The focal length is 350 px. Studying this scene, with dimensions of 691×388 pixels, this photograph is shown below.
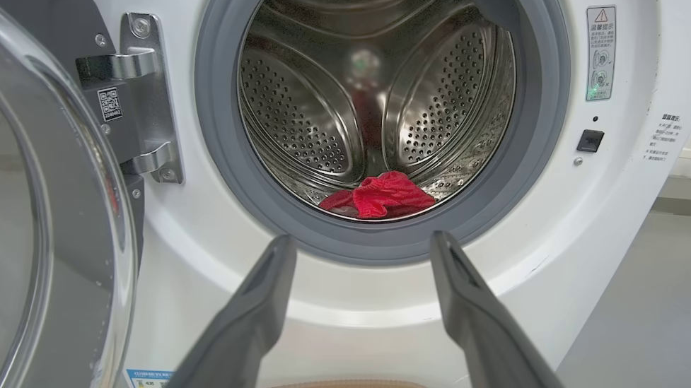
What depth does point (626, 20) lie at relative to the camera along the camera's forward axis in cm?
27.0

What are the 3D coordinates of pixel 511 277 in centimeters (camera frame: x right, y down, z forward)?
(19.1, 9.7, 39.3)

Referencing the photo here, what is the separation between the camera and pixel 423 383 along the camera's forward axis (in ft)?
1.558

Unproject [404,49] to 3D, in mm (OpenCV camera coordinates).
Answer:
(100, -251, 593)

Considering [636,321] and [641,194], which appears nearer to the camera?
[641,194]

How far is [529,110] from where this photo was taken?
12.67 inches

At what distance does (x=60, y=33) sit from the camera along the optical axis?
199 mm

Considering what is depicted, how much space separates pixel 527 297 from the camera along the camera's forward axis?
1.312 ft

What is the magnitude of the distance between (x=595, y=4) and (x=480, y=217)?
0.717 feet

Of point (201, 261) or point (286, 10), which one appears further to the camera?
point (286, 10)

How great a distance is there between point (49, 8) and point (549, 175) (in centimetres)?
41.2

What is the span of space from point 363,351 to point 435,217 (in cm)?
18.7

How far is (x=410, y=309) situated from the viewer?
42.0 cm

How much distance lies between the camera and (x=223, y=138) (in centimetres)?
31.5

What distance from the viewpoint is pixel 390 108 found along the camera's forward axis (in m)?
0.653

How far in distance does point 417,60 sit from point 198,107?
1.412 ft

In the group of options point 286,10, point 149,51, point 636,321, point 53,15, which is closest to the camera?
point 53,15

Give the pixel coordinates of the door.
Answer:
(6, 232)
